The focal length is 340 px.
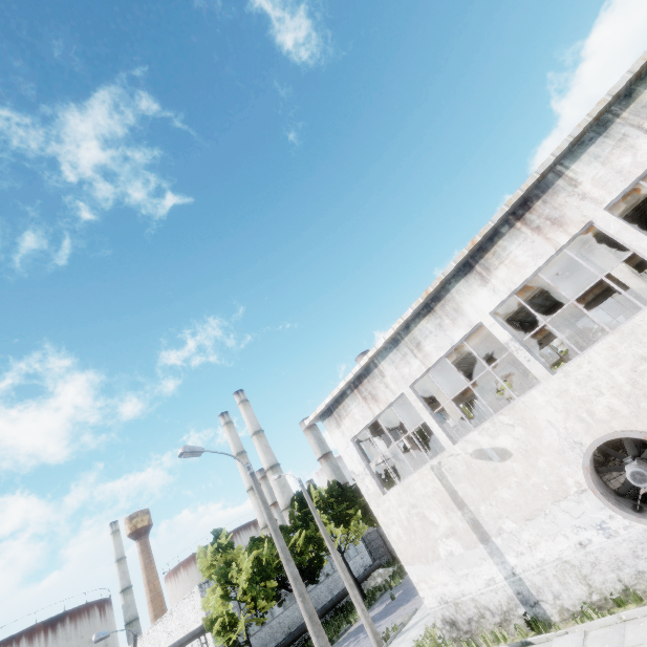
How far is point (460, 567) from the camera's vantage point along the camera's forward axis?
1181 cm

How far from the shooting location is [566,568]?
31.9ft

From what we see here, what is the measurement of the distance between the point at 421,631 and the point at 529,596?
26.3 ft

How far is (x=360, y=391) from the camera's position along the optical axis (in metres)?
15.0

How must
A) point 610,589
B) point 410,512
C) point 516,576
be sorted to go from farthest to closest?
point 410,512 → point 516,576 → point 610,589

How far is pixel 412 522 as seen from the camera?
43.1ft

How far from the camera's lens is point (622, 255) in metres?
22.1

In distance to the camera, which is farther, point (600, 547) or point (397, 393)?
point (397, 393)

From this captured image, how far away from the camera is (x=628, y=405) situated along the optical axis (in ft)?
29.2

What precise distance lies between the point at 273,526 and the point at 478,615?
7585 mm

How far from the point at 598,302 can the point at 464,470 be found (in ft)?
64.7

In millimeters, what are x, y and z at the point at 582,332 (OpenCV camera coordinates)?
(18649, 711, 24219)

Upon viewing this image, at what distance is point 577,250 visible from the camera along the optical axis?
39.7 ft

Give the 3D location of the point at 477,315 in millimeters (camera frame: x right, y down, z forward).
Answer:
(5341, -274, 11622)

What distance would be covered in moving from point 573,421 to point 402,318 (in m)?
6.17

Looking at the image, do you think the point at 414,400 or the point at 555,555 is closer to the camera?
the point at 555,555

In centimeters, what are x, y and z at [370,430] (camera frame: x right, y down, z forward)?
(253, 569, 1773)

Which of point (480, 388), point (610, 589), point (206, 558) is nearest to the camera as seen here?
point (610, 589)

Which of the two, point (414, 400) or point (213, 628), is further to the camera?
point (213, 628)

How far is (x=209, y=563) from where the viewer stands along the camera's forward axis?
24.2 m

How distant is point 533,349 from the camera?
26.3m

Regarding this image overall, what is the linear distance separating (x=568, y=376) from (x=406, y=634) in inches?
606

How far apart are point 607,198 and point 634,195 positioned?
3048 millimetres
